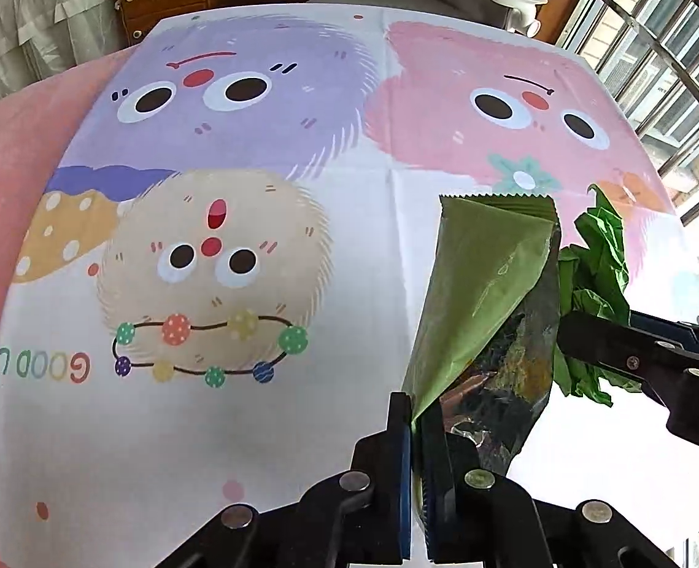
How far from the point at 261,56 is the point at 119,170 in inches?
8.16

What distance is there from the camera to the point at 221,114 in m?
0.317

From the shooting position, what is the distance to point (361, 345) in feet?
0.728

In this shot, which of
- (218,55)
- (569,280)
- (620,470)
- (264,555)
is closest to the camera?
(264,555)

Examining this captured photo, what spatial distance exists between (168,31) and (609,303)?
61.7 cm

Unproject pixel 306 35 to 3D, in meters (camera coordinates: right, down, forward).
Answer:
(-0.066, -0.312, 0.401)

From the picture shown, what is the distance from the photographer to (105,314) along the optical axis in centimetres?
22.2

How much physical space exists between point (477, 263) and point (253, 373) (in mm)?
154

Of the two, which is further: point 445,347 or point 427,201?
point 427,201

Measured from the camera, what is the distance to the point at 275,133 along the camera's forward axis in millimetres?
305

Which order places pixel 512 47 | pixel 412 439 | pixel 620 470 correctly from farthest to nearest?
pixel 512 47 → pixel 620 470 → pixel 412 439

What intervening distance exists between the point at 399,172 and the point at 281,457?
223 millimetres

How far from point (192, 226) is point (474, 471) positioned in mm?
246

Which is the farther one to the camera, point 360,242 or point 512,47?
point 512,47

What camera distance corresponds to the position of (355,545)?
0.061 metres

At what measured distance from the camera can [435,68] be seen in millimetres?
379

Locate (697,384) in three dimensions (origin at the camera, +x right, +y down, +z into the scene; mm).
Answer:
(91, 25, 65)

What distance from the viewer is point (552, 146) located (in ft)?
1.082

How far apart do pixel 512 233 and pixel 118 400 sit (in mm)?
232

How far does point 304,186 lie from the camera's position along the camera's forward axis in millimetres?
277

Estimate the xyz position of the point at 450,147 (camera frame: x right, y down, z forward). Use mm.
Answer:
(86, -122, 310)

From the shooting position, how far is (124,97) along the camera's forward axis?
337mm
